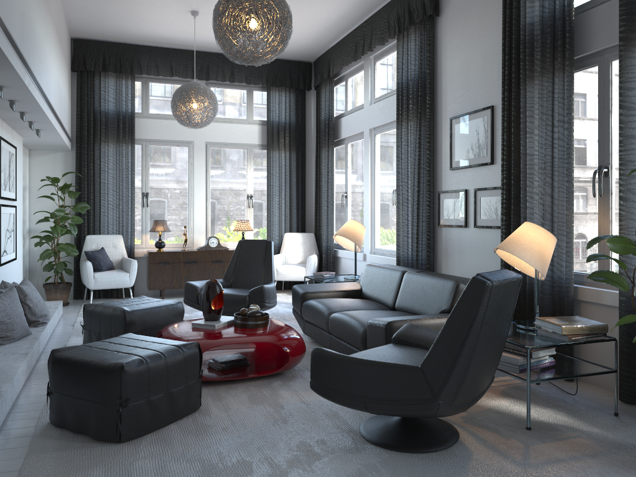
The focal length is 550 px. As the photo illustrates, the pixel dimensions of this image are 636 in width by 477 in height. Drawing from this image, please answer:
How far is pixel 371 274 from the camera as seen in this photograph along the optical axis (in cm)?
482

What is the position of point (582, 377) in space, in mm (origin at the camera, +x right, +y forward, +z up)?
(1694, 3518, -1033)

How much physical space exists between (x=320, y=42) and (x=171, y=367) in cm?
535

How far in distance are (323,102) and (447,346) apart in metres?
5.81

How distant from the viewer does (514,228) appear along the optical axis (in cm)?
395

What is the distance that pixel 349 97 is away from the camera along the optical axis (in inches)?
282

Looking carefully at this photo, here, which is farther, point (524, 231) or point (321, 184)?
point (321, 184)

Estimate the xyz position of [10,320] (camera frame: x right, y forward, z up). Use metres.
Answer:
(-2.20, 3.94, -0.74)

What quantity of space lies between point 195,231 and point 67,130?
207 centimetres

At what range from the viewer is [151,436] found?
8.66ft

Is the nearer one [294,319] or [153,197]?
[294,319]

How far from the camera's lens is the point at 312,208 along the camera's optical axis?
26.7ft

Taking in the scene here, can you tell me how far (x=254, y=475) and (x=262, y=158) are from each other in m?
6.00

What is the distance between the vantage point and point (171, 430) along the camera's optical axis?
271cm

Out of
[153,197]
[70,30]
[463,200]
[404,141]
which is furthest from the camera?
[153,197]

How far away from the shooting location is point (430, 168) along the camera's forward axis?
16.7 ft

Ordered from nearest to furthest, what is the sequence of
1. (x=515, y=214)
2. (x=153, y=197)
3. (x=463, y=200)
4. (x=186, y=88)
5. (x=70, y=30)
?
(x=515, y=214) < (x=463, y=200) < (x=186, y=88) < (x=70, y=30) < (x=153, y=197)

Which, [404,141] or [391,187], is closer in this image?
[404,141]

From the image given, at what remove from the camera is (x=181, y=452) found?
2451mm

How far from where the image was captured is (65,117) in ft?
20.4

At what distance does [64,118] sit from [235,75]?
2.37 metres

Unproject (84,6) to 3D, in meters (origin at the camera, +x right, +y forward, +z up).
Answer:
(-2.51, 5.91, 2.25)

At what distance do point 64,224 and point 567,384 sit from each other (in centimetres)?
603
